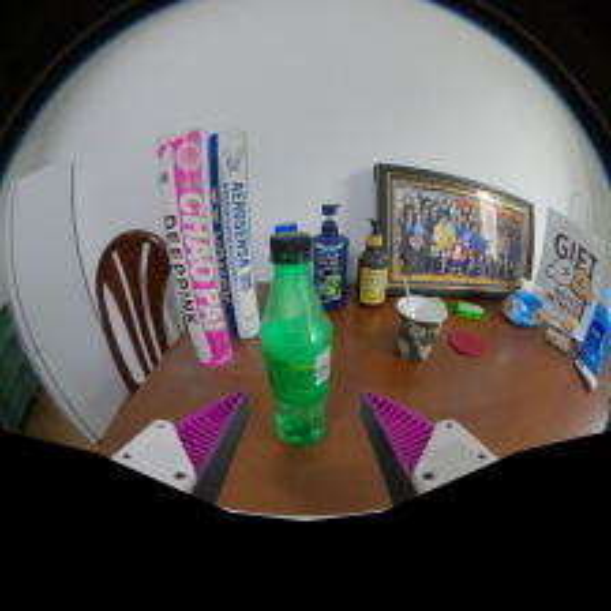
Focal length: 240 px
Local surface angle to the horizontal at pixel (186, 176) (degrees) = 89
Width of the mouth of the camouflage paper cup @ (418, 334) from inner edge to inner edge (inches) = 3.3
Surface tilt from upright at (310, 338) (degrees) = 26
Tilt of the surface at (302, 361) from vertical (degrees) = 6
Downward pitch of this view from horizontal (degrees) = 28
